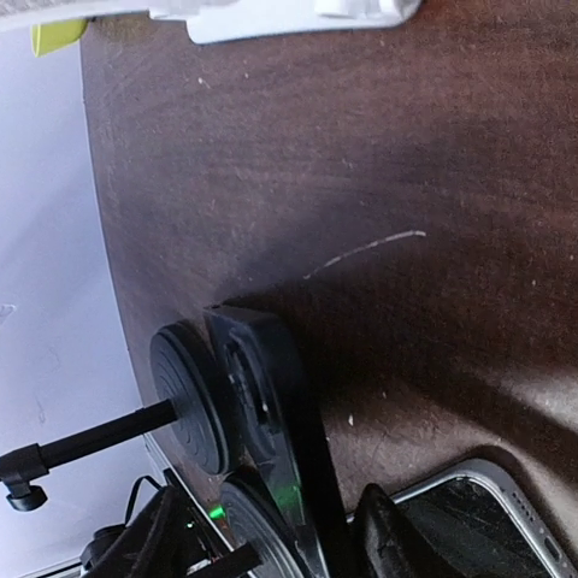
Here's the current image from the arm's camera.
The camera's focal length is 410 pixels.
Compute the distance from the fingertips to the phone at column 469, row 511. [cm] Answer: Something like 5.7 centimetres.
my fingertips and the yellow-green bowl at column 52, row 36, less than 65 centimetres apart? Answer: Yes
